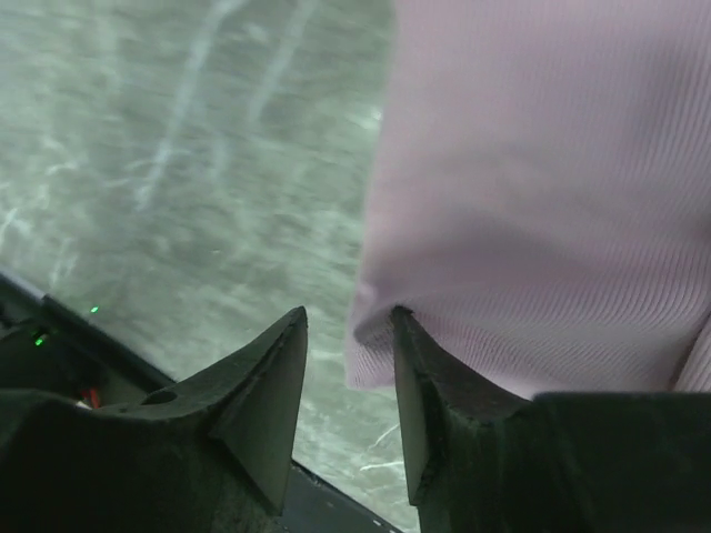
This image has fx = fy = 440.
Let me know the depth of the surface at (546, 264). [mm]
127 mm

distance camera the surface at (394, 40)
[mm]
132 mm

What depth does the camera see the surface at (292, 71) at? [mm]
150 mm

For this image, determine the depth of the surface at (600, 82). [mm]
105 mm

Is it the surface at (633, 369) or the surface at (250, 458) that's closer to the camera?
The surface at (250, 458)

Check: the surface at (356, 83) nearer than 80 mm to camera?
No

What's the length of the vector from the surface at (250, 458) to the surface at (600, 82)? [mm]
115 mm

